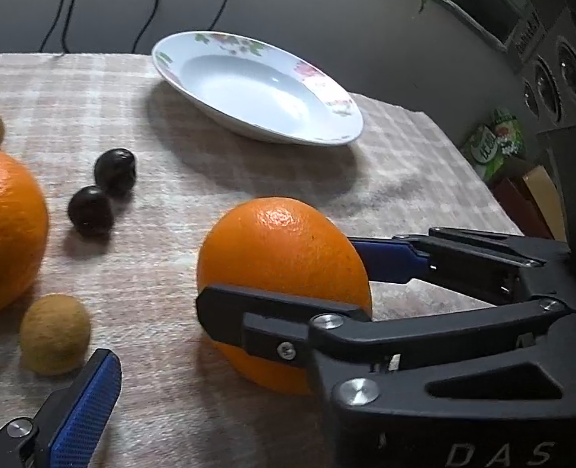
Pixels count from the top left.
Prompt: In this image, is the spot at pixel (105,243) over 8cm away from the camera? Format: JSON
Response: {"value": true}

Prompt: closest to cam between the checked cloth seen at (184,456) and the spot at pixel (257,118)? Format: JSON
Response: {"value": "checked cloth seen at (184,456)"}

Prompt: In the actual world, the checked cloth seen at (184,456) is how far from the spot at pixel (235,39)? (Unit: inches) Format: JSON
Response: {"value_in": 13.5}

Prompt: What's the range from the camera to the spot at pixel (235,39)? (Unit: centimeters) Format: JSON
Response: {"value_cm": 31.9}

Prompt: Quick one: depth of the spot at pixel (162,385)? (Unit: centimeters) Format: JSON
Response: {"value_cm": 12.5}

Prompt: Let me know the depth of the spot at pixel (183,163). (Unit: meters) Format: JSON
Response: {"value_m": 0.217}

